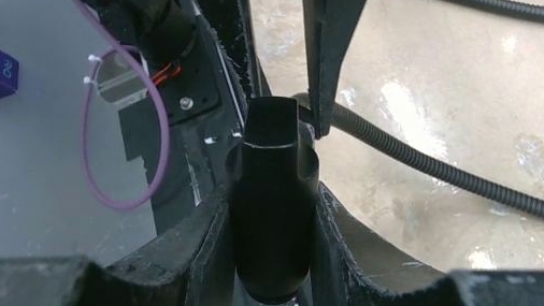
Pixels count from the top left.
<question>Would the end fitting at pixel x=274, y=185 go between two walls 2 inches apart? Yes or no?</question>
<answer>yes</answer>
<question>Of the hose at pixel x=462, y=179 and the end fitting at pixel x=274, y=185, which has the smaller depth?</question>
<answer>the end fitting</answer>
